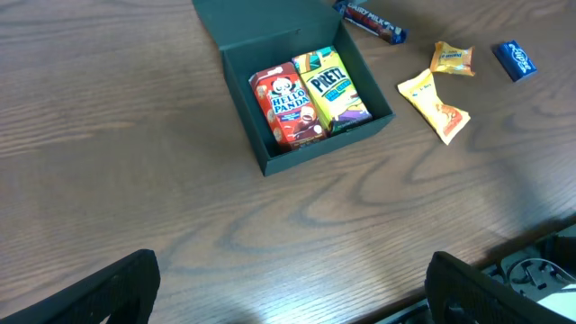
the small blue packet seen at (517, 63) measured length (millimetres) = 76
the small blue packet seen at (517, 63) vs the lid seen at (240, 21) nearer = lid
